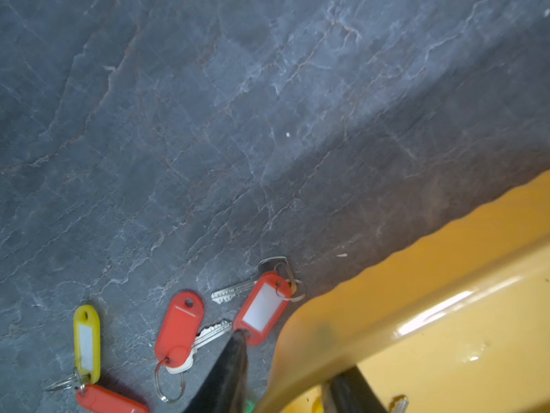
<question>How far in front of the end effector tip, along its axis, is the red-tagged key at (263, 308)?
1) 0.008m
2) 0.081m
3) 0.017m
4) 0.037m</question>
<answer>4</answer>
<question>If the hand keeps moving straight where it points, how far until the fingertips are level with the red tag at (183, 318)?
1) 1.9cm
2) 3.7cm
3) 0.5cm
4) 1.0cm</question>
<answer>2</answer>
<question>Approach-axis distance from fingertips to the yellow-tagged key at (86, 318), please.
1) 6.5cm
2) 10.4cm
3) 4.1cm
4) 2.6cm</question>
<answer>3</answer>
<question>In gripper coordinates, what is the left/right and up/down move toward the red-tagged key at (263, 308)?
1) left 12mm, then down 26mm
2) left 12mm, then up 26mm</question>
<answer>1</answer>
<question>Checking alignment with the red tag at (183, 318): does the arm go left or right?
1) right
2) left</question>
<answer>2</answer>
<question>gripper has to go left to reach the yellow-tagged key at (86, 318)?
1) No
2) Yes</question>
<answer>2</answer>
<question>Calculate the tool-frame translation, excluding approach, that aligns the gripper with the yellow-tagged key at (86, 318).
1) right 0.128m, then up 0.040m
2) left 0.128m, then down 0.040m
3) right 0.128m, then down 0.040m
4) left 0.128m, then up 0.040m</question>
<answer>2</answer>
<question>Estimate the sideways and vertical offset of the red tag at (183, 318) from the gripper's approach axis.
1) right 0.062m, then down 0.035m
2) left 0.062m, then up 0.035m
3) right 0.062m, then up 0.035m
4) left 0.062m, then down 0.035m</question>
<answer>4</answer>
